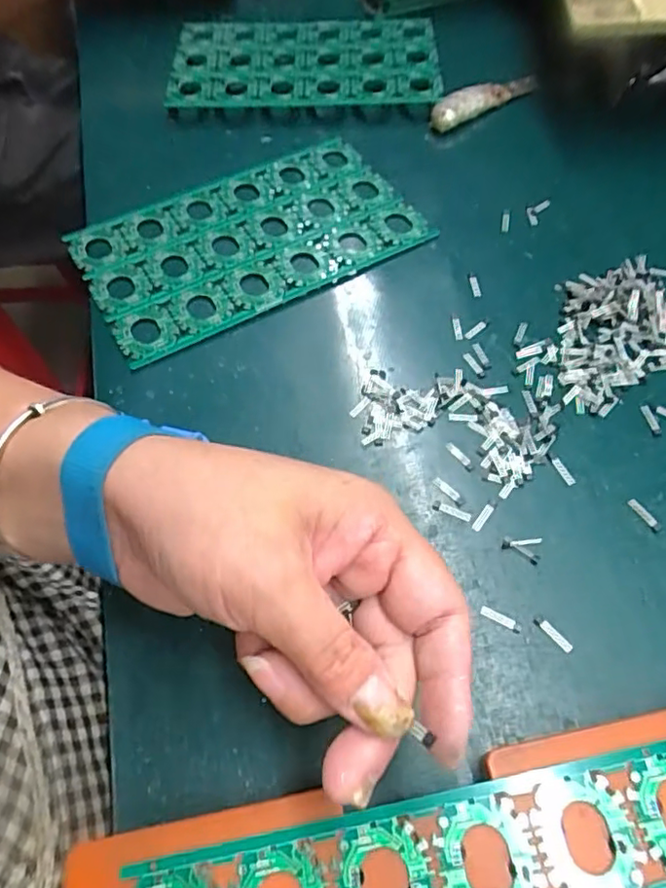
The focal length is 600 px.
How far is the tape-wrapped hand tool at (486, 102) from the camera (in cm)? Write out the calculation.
Opposite edges: (430, 126), (535, 77)
Physical span parallel to the image plane ~ 8.8 cm
Apparent span = sqrt((535 - 430)**2 + (126 - 77)**2) = 116 px
Distance from the camera = focal length * physical span / apparent span = 600 * 8.8 / 116 = 45.5 cm
